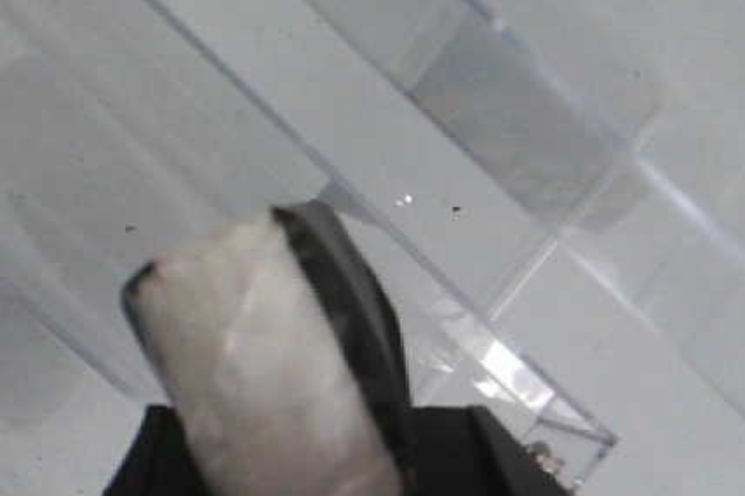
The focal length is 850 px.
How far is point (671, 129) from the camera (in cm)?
28.7
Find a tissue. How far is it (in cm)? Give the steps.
Pixel: (274, 387)
Edge pixels: (206, 482), (407, 395)
Apparent size = sqrt((407 - 206)^2 + (482 - 395)^2) = 219 px
Physical size ≈ 2.5 cm
Distance = focal length * physical size / apparent size = 850 * 2.5 / 219 = 9.7 cm
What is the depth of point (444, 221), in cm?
26.8
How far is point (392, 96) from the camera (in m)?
0.268
